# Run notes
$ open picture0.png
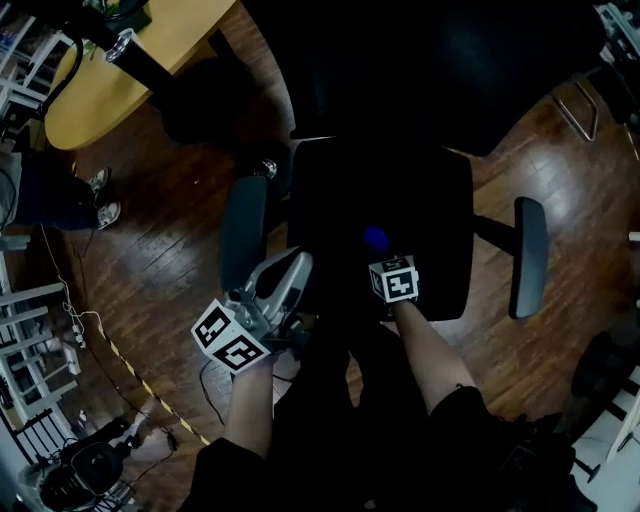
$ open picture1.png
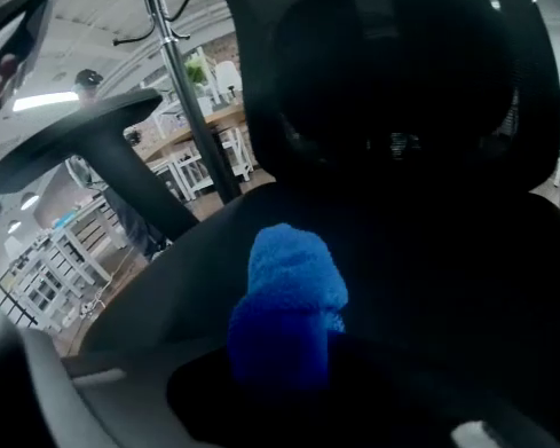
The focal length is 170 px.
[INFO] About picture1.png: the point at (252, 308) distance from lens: 3 in
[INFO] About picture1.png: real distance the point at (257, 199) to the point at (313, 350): 10 in
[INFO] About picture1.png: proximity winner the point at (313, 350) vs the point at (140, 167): The point at (313, 350)
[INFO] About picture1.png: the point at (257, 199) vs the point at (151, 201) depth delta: 3 in
